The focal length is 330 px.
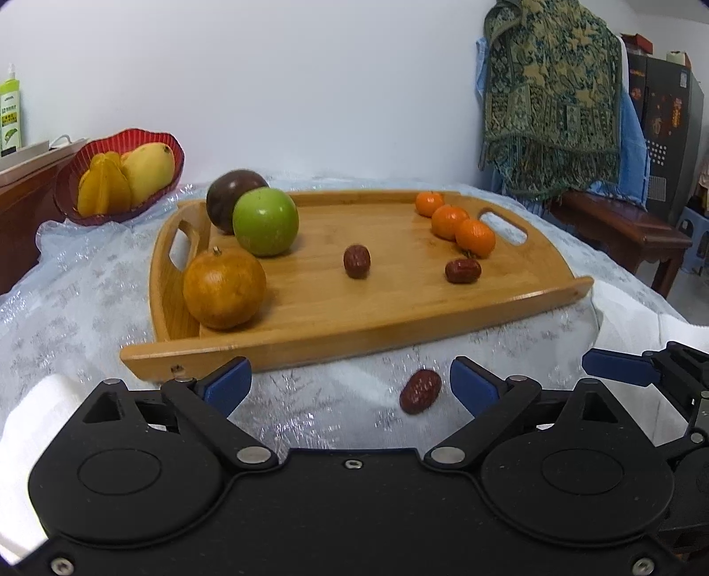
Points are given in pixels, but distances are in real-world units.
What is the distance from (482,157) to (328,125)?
39.0 cm

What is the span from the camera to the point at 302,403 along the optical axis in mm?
172

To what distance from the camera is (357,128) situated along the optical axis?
693mm

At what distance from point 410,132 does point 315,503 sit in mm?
802

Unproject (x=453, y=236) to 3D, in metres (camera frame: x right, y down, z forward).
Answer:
(0.108, -0.044, 0.337)

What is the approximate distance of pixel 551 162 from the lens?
71.4cm

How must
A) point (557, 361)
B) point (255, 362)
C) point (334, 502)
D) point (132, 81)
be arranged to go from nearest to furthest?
1. point (334, 502)
2. point (255, 362)
3. point (557, 361)
4. point (132, 81)

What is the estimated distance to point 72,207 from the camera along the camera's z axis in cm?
33.5

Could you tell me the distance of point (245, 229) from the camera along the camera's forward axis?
260 millimetres

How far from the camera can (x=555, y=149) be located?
709 millimetres

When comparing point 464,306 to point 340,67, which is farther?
point 340,67

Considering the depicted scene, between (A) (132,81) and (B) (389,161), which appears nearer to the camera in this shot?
(A) (132,81)

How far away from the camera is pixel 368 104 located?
671mm

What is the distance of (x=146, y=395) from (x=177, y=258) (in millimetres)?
210

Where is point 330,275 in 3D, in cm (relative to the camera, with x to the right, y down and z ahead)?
(-1.8, -0.2, 26.8)

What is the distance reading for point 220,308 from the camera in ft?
0.583

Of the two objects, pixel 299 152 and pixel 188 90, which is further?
pixel 299 152

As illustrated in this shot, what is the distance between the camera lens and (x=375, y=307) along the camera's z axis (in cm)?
23.7

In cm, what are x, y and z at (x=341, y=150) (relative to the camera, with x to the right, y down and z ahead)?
(-2.4, -28.9, 71.0)

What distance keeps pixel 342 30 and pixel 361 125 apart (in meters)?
0.231

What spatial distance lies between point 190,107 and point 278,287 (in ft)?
1.796

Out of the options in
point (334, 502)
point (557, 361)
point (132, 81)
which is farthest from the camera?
point (132, 81)

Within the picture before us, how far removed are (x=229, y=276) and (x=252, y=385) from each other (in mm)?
64
